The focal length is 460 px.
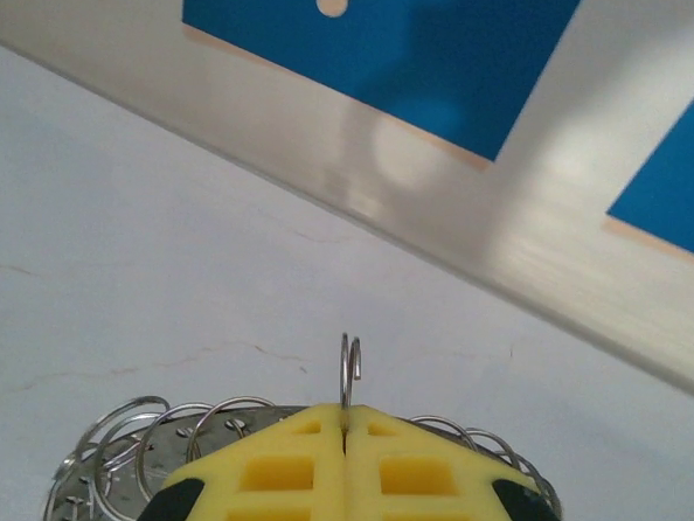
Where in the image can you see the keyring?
[131, 451]

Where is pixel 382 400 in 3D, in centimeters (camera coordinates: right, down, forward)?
(2.9, 11.4, 37.5)

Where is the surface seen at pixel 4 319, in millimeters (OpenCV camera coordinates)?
(-254, 44, 331)

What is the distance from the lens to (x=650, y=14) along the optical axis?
38.8cm

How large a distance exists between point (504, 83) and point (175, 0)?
0.401m

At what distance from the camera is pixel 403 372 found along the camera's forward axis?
0.404 metres

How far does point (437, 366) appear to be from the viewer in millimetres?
421

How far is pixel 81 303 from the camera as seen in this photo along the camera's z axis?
1.188ft

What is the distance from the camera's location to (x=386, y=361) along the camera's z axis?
0.408m

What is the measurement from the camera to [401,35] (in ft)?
1.545

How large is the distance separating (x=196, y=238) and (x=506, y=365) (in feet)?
1.084

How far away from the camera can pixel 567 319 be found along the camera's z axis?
54.3cm

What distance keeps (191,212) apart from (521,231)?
0.365 m

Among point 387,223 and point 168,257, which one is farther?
point 387,223

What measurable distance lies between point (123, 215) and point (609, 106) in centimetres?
48.0

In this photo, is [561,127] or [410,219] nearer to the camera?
[561,127]

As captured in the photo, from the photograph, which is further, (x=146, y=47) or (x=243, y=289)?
(x=146, y=47)

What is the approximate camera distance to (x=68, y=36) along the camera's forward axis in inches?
25.48
